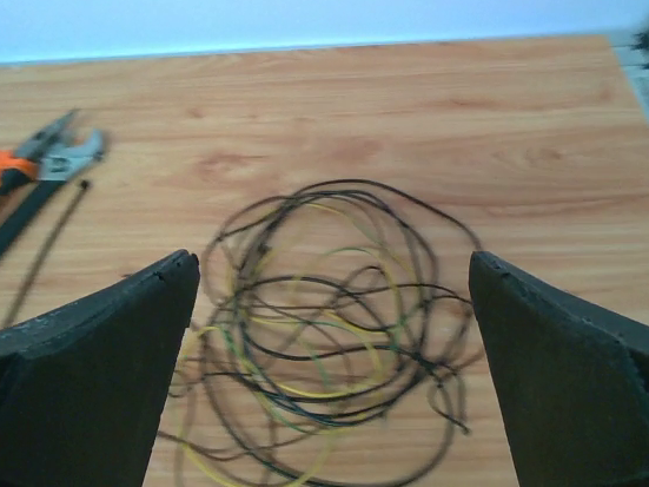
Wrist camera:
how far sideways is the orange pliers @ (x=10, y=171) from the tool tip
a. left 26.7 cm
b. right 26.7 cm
a. left 26.7 cm
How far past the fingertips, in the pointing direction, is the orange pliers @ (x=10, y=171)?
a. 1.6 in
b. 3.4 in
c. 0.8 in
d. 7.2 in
d. 7.2 in
